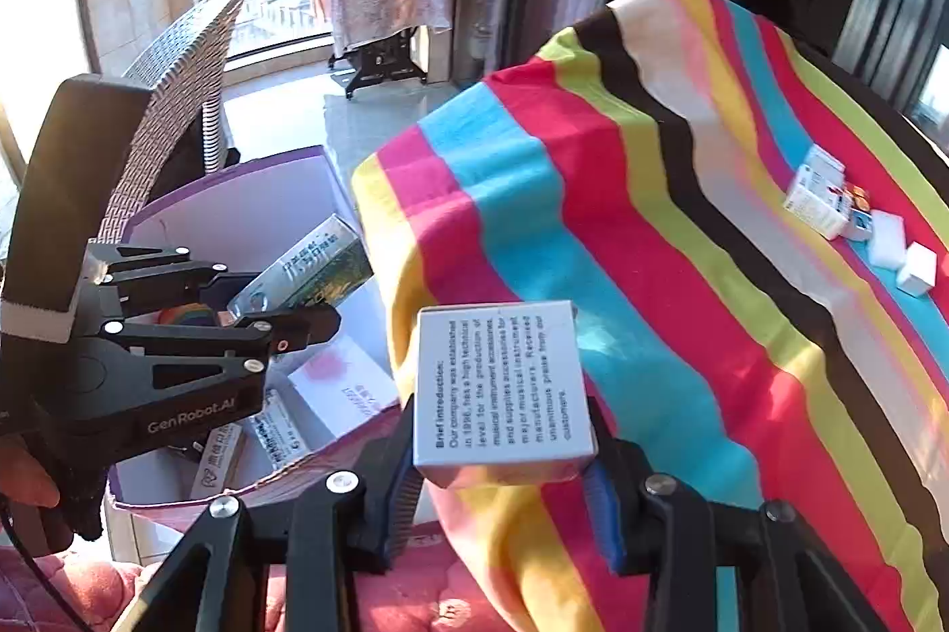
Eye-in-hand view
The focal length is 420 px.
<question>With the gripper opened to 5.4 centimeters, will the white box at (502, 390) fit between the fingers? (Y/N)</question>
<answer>Y</answer>
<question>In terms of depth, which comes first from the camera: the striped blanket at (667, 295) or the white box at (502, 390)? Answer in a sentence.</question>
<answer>Of the striped blanket at (667, 295) and the white box at (502, 390), the camera is closer to the white box.</answer>
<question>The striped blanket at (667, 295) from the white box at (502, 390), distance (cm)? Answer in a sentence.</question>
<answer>The direct distance between the striped blanket at (667, 295) and the white box at (502, 390) works out to 18.5 centimeters.</answer>
